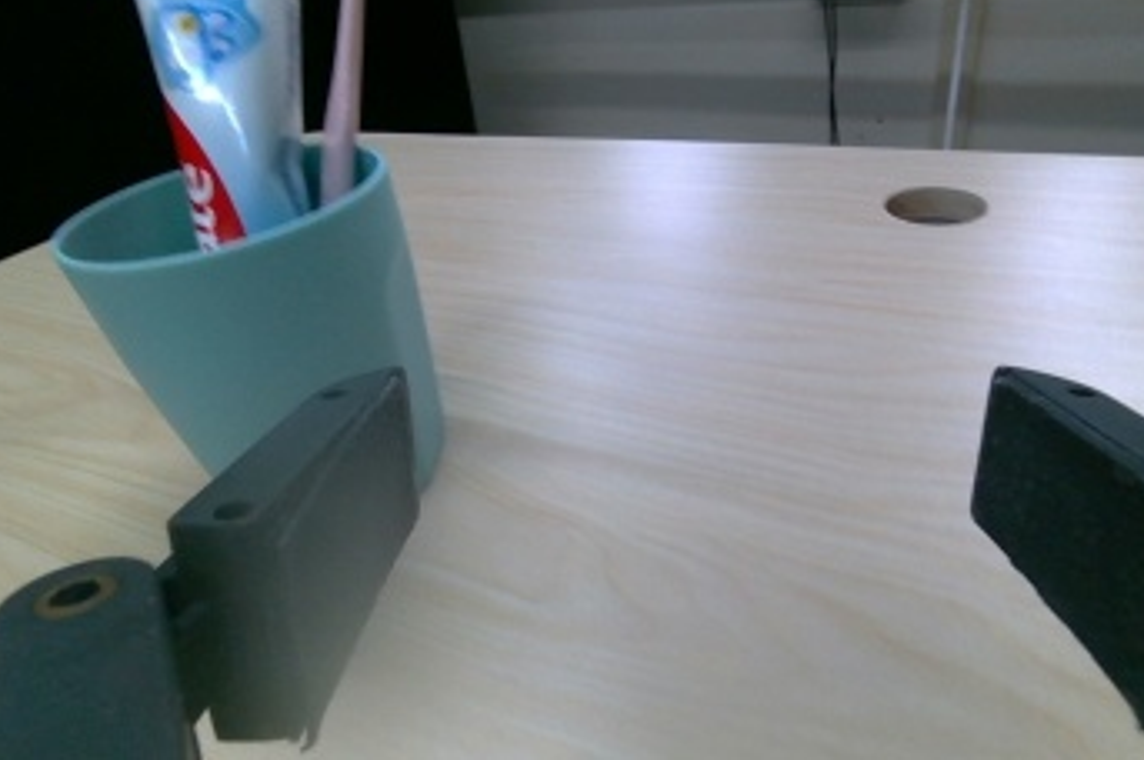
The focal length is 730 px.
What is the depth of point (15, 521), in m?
0.25
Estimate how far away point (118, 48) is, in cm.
91.2
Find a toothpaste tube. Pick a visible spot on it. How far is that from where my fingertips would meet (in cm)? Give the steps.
Where the fingertips would meet: pixel (689, 401), depth ≈ 11.2 cm
Toothpaste tube: pixel (218, 5), depth ≈ 19.0 cm
Ahead = object depth - fingertip depth = 19.0 - 11.2 = 7.8 cm
Right of the fingertips ≈ -11.8 cm
Down from the fingertips ≈ -10.0 cm
Total distance = √(ahead² + right² + down²) = √(7.8² + (-11.8)² + (-10.0)²) = 17.3 cm
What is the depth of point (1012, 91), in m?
1.27
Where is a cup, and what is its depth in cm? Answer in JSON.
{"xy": [248, 321], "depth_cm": 17.3}
